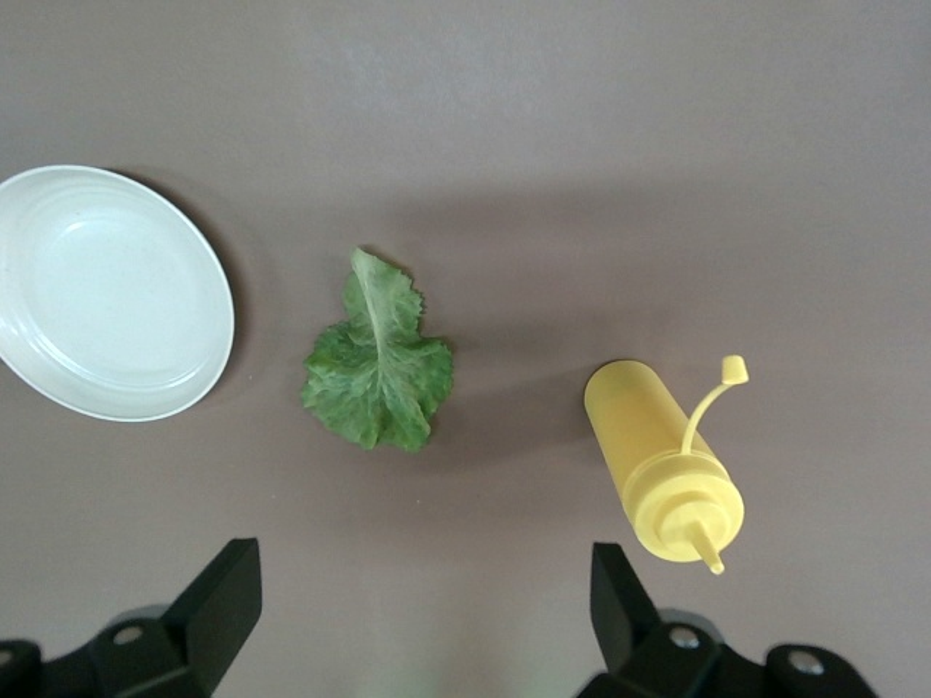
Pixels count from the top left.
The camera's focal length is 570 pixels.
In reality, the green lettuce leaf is 111 mm wide.
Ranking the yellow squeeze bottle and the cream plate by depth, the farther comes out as the cream plate.
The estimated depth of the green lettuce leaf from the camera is 447 mm.
